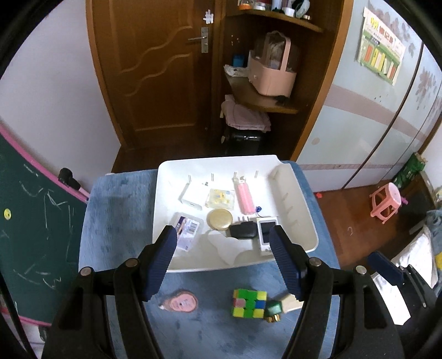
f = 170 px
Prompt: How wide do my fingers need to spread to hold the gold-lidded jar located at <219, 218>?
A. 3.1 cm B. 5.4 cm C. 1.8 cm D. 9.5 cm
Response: B. 5.4 cm

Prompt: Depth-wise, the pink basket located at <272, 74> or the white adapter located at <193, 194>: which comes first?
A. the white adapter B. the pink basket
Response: A. the white adapter

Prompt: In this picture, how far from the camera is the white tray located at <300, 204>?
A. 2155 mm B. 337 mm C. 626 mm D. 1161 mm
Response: B. 337 mm

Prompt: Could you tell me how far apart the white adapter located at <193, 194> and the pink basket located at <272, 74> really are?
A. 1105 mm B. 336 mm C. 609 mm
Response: C. 609 mm

